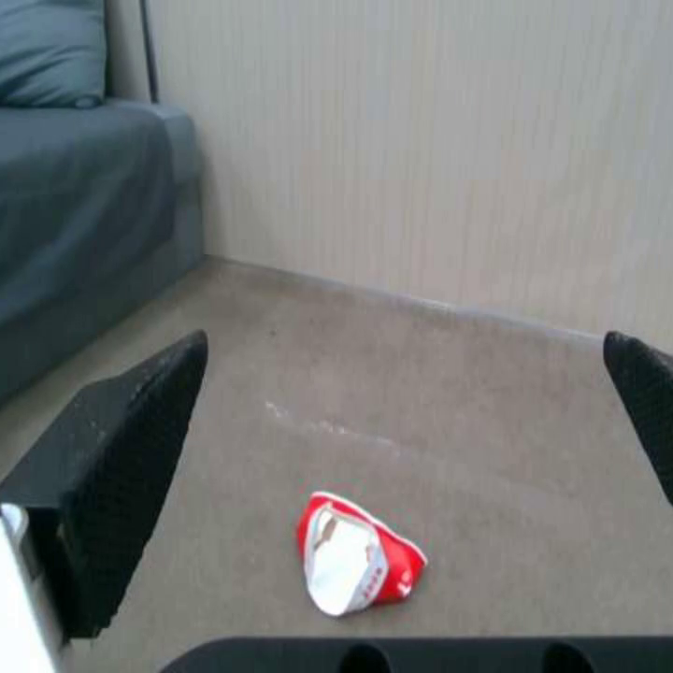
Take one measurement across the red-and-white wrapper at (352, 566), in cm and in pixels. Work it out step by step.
Real size ≈ 14.5 cm
Edge pixels: (296, 530), (401, 599)
Size in the image = √((401 − 296)² + (599 − 530)²) = 126 px
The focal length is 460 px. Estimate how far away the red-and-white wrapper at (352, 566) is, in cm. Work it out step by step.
Depth = focal length × real size / size in the image = 460 × 14.5 / 126 = 52.9 cm
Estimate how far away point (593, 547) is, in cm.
61.2
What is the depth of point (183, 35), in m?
1.05
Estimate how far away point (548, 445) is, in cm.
76.0
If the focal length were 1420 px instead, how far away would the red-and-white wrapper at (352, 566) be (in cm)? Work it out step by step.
Depth = focal length × real size / size in the image = 1420 × 14.5 / 126 = 163.4 cm
